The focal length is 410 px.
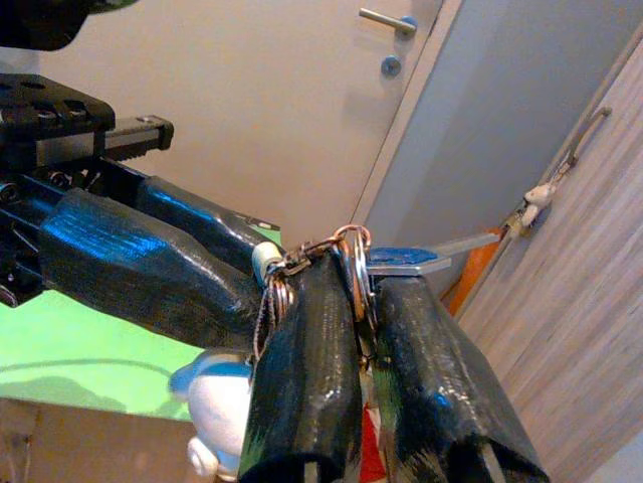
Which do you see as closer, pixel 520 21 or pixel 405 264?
pixel 405 264

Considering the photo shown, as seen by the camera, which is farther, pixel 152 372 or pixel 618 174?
pixel 618 174

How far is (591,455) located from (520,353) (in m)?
0.200

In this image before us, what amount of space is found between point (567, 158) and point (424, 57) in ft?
1.343

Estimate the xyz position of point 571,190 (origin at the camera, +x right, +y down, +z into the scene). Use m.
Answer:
(0.452, -0.085, 0.722)

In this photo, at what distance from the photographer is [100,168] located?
13.2 centimetres

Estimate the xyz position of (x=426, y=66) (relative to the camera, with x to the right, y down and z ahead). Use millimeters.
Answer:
(257, -412, 970)

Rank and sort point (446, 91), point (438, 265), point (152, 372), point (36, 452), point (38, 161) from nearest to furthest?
1. point (438, 265)
2. point (38, 161)
3. point (152, 372)
4. point (36, 452)
5. point (446, 91)

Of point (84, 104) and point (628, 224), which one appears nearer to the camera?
point (84, 104)

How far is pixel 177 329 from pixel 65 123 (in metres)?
0.066

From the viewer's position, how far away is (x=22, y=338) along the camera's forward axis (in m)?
0.425

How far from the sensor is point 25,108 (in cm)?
10.8

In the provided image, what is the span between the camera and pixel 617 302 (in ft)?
1.816

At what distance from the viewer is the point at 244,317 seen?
0.093 m

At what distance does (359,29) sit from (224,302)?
1.021 m

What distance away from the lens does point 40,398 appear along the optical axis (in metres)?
0.383

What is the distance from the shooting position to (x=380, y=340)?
0.072 meters

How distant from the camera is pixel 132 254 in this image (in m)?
0.098

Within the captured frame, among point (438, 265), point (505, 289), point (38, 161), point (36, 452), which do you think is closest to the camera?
point (438, 265)

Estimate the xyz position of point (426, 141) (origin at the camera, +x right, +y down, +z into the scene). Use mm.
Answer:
(277, -251, 1049)

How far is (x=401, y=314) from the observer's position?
0.223ft

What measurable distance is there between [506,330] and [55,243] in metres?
0.797

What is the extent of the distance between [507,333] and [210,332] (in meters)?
0.770
